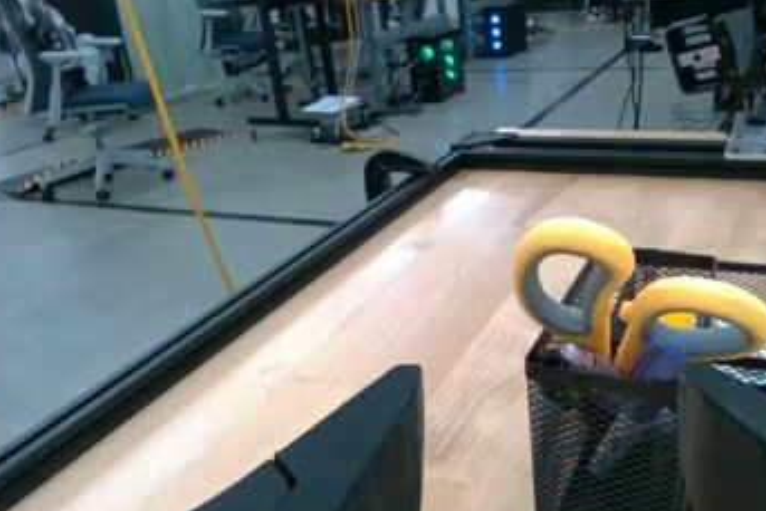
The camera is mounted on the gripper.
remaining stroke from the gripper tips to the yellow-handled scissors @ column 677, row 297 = 3.3 inches.
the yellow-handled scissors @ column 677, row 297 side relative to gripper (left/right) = Right.
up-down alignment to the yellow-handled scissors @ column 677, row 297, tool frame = 0.8 inches down.
